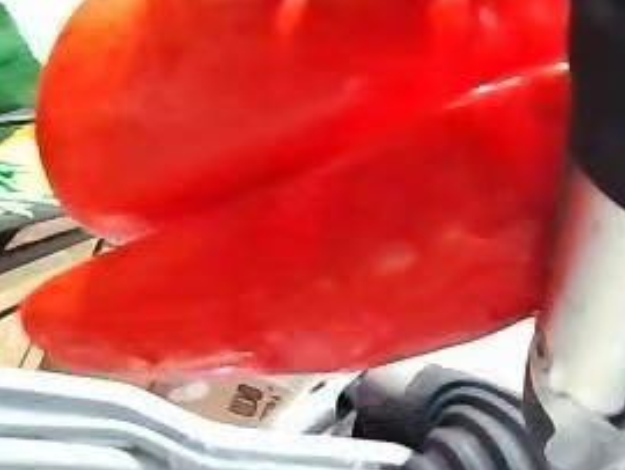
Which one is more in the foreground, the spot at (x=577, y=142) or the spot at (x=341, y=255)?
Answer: spot at (x=577, y=142)
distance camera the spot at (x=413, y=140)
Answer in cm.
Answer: 10.4
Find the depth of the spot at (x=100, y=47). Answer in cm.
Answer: 11.6
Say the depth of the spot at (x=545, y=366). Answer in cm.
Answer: 10.7
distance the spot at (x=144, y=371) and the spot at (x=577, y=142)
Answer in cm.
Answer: 8.0
